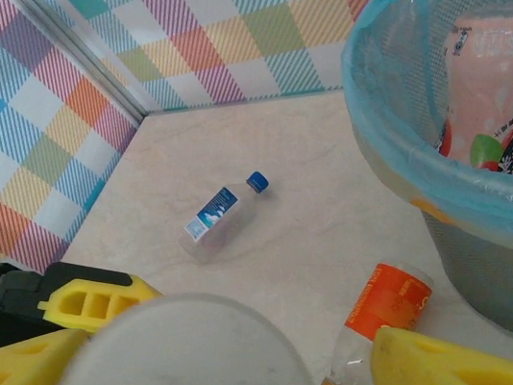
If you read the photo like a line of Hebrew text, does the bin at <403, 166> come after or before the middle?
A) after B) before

B

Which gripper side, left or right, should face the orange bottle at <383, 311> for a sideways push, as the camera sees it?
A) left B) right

B

